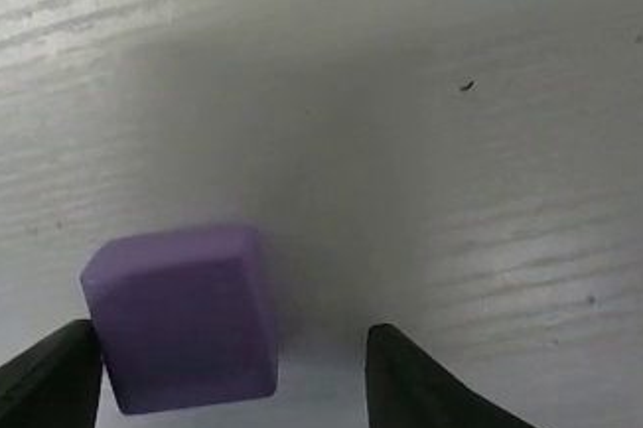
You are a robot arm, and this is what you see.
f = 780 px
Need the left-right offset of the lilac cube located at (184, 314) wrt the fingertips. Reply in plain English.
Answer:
About 0.007 m left.
